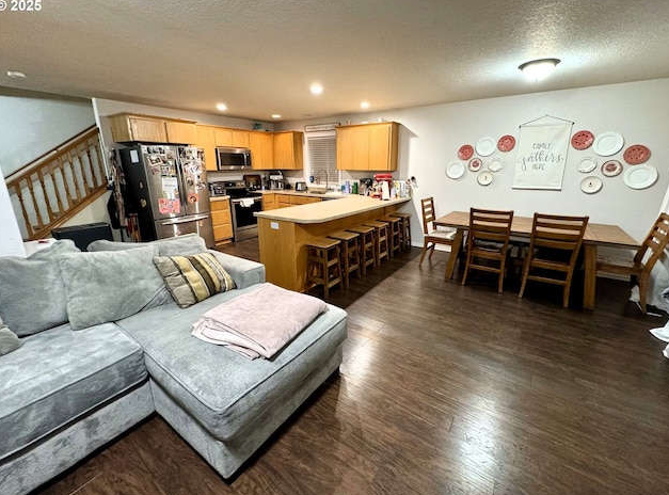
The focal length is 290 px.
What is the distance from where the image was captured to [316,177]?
646 centimetres

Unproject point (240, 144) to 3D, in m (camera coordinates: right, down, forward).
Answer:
(-1.94, -2.12, 5.92)

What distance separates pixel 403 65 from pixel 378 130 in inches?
86.1

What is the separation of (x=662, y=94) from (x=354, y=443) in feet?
16.1

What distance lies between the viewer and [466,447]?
1.53m

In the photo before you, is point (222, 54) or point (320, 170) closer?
point (222, 54)

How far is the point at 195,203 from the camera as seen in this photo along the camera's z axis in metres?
4.79

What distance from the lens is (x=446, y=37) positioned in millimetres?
2185

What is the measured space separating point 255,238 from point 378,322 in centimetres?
405

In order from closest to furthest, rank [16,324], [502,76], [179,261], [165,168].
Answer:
[16,324] → [179,261] → [502,76] → [165,168]

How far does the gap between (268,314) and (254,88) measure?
10.1 ft

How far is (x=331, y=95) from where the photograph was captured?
3976mm

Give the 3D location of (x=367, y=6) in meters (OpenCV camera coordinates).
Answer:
(0.20, -1.45, 1.74)

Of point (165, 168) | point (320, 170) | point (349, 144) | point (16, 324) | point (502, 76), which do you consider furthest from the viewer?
point (320, 170)

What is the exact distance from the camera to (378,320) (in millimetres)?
2789

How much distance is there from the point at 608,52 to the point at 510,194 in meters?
2.08

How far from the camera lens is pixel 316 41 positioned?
2204mm

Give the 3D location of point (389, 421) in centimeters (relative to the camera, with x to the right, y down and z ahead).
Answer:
(33, 103, 169)

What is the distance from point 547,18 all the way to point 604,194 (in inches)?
115

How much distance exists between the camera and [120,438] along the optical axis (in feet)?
5.16

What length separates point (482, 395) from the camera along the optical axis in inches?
74.3

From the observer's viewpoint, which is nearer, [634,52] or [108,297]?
[108,297]

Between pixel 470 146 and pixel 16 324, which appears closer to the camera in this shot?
pixel 16 324
